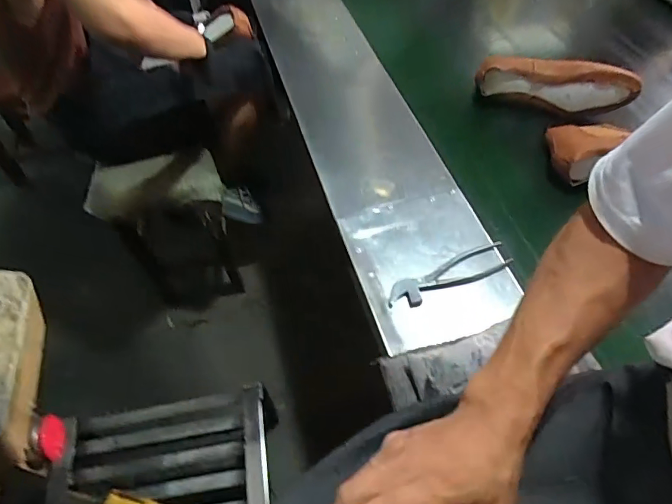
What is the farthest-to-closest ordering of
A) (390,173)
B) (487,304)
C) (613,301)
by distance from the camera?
1. (390,173)
2. (487,304)
3. (613,301)

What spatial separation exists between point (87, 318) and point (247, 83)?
845 mm

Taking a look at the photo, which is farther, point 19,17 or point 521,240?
point 19,17

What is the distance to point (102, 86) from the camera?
1.06 m

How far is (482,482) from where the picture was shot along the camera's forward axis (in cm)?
31.7

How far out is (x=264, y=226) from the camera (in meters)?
1.53

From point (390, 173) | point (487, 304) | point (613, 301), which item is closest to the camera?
point (613, 301)

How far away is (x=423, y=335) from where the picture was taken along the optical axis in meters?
0.71

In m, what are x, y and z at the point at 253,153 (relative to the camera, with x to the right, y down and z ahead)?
(-0.233, -0.279, 1.328)

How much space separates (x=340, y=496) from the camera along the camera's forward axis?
1.070 feet

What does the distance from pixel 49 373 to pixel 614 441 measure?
1.45 meters

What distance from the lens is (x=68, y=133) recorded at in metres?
1.22

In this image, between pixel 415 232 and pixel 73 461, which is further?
pixel 73 461

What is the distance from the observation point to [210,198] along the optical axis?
1135 millimetres

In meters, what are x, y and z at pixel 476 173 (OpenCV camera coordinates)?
(0.260, -0.145, 0.868)

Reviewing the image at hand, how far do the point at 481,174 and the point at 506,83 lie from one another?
0.691ft

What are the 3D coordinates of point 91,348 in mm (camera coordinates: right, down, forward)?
(-722, 284, 1386)

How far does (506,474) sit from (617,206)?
22.0 cm

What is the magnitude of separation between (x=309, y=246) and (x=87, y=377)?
0.78 meters

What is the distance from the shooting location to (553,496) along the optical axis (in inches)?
15.08

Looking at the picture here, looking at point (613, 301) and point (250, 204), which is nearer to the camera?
point (613, 301)

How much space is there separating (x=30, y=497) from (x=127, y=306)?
57.2 cm

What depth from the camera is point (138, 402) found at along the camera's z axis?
1.42m
